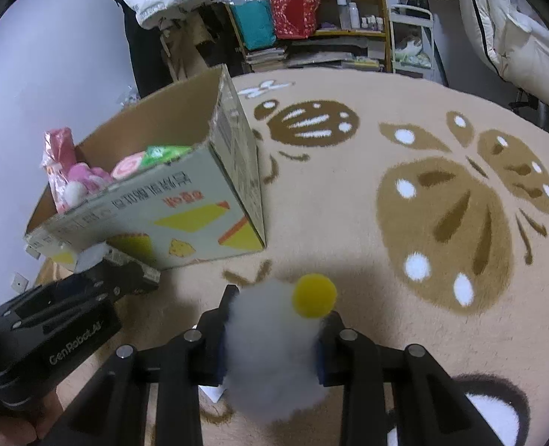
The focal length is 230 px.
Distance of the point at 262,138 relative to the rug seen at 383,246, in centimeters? Best guess: 20 cm.
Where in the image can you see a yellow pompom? 315,296
